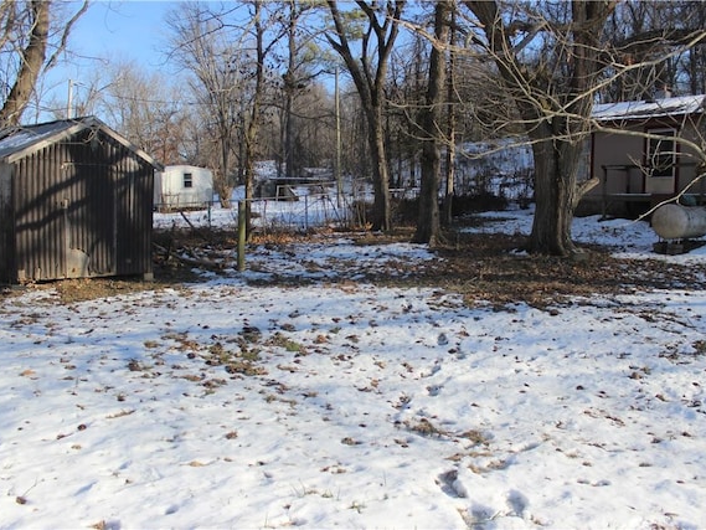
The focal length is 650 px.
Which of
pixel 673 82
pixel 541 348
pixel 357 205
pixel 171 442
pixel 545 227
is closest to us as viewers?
pixel 171 442

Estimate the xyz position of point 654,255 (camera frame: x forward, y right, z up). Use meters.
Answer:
(14.66, 6.80, 0.22)

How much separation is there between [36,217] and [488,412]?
26.3ft

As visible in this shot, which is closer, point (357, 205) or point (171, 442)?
point (171, 442)

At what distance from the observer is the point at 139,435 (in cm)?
462

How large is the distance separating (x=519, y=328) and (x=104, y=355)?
4857mm

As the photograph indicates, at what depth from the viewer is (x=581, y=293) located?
10.2m

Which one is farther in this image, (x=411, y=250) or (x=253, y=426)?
(x=411, y=250)

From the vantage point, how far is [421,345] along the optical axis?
7560mm

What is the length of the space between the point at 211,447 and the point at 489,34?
8.97 m

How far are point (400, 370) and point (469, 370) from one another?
0.72m

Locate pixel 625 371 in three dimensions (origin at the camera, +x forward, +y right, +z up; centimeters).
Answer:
(673, 282, -110)

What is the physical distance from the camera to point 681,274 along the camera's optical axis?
12.1 m

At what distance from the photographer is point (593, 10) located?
12.6 metres

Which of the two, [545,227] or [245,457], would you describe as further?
[545,227]

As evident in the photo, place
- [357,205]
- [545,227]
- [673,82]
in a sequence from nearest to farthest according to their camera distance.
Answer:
[545,227], [357,205], [673,82]

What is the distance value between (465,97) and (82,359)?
13475 mm

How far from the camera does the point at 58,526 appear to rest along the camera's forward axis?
3.34 meters

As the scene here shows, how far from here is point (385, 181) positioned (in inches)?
817

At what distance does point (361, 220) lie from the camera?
2164 centimetres

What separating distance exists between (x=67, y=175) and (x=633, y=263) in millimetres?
10849

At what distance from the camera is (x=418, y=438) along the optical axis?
5023 millimetres

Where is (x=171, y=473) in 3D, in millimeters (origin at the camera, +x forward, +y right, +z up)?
(4014, -1111, -1278)
